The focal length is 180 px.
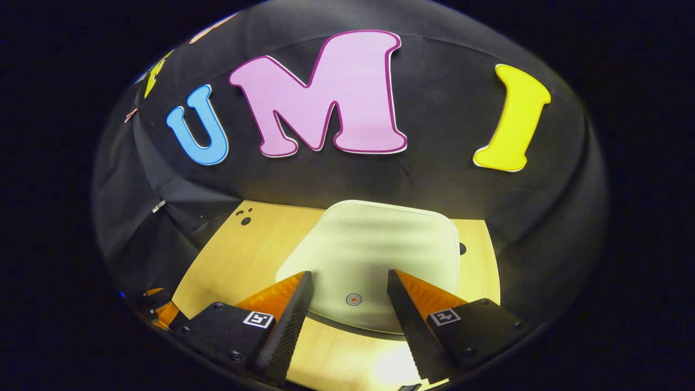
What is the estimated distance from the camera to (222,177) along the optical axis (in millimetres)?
566

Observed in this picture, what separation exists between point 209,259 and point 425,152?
0.836 m

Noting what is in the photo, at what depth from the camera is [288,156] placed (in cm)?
40.7

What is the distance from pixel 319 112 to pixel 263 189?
1.424 ft

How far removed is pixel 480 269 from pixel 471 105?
19.03 inches

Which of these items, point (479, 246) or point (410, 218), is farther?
point (479, 246)

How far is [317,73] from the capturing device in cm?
22.0

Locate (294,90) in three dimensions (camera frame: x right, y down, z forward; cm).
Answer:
(-10.0, -23.6, 25.5)

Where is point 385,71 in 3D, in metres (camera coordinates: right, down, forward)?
(0.060, -0.234, 0.199)

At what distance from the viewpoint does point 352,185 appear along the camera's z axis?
471mm

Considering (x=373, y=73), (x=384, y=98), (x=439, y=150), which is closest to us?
(x=373, y=73)

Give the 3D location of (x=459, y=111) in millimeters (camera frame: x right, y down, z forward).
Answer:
(196, -180, 221)

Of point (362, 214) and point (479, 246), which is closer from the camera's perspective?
point (362, 214)

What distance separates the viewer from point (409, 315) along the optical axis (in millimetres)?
79

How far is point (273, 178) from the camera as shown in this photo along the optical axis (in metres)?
0.519

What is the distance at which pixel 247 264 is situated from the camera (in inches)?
19.45

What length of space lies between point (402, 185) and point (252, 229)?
587 millimetres

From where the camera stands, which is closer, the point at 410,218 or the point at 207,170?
the point at 410,218

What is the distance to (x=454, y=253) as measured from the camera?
0.580 feet

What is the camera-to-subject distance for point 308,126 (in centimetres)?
32.2

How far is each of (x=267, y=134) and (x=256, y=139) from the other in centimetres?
4.7

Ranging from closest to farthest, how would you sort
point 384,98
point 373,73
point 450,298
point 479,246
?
point 450,298
point 373,73
point 384,98
point 479,246

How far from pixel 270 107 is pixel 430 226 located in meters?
0.388
